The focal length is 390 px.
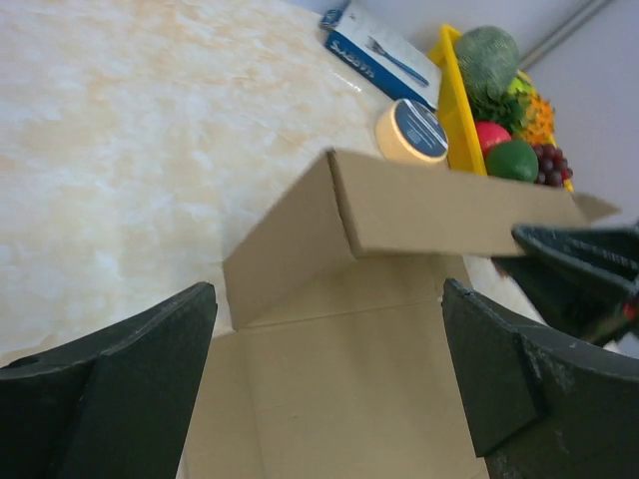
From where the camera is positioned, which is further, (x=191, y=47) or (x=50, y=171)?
(x=191, y=47)

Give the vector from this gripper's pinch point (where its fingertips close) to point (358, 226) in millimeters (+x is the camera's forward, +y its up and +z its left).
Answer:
(52, 26, -17)

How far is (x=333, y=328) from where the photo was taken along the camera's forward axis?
38.1 centimetres

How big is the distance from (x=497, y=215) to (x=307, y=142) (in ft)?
0.835

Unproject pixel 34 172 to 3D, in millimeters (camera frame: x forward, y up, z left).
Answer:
(297, 52, 223)

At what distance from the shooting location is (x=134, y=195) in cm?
33.1

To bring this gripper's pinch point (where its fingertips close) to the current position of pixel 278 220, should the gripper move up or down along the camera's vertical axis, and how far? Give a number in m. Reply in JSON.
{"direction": "up", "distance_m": 0.033}

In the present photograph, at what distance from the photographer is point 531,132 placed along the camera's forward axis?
63.3cm

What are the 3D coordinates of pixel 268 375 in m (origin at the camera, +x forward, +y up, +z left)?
(0.328, -0.114, 0.048)

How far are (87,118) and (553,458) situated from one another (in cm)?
39.2

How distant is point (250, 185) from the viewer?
39.7 centimetres

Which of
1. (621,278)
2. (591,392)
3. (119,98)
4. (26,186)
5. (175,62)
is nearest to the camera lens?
(591,392)

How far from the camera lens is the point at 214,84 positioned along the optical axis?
1.398 ft

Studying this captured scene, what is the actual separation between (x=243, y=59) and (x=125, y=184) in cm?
22.8

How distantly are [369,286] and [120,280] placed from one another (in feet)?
0.799

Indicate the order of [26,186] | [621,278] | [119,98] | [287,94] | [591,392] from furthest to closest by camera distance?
[287,94], [119,98], [26,186], [621,278], [591,392]

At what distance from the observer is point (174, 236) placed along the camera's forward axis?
0.335m

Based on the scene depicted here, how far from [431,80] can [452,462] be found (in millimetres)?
533

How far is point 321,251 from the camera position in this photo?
220 millimetres

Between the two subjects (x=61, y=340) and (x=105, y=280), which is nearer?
(x=61, y=340)

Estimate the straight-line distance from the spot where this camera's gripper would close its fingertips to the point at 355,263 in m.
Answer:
0.281

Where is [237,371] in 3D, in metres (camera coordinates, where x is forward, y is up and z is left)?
(0.317, -0.107, 0.071)

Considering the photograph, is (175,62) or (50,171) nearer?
(50,171)

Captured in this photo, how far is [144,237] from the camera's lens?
1.053ft

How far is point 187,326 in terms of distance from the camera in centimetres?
12.0

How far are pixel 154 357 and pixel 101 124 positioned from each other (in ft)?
1.036

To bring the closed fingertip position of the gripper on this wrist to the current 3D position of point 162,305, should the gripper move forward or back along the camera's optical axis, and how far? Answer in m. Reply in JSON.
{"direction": "back", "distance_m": 0.034}
